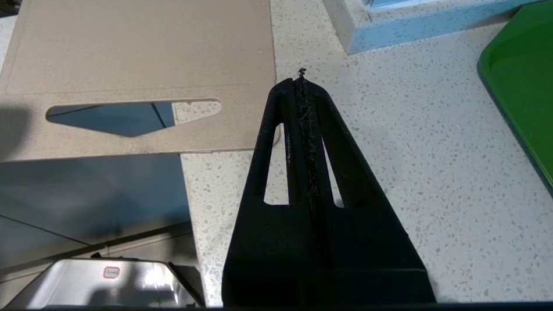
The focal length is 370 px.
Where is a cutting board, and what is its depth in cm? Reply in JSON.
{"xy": [143, 28], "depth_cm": 36.4}
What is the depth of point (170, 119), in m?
0.34
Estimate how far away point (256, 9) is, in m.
0.38
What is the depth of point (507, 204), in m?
0.30
